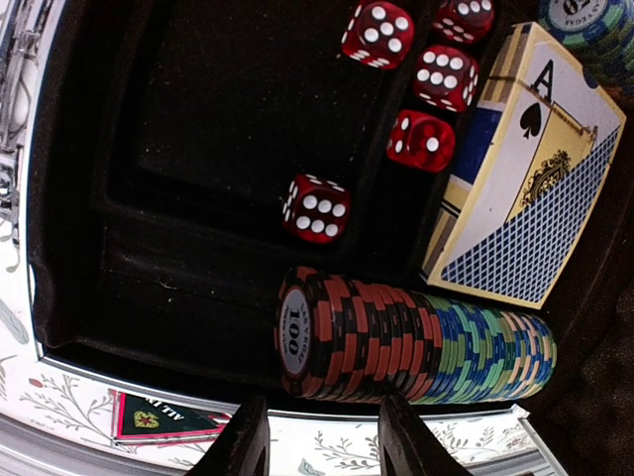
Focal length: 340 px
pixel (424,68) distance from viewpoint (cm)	8.4
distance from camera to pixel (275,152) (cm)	9.5
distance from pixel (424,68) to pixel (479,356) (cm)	9.0
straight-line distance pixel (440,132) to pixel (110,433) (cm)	19.8
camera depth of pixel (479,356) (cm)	9.7
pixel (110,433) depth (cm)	13.1
